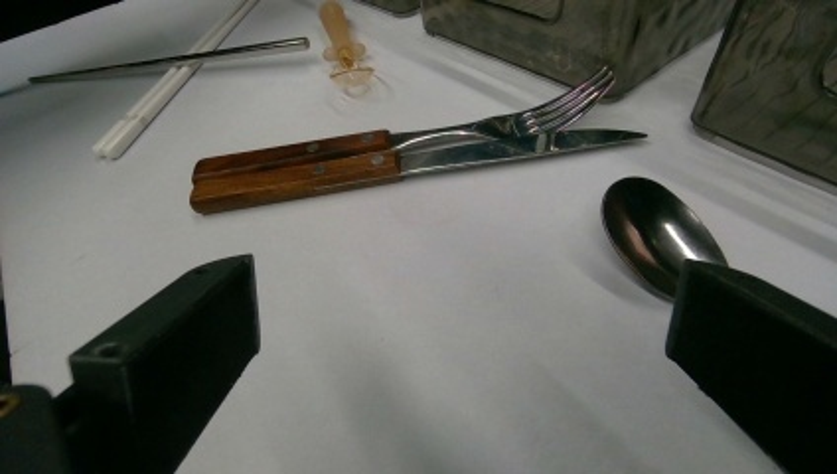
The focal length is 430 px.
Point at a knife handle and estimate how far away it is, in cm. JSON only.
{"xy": [295, 180], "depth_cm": 19.4}
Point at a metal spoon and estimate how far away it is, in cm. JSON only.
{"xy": [658, 232], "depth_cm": 13.6}
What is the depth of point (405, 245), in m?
0.169
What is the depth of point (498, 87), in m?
0.231
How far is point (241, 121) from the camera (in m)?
0.250
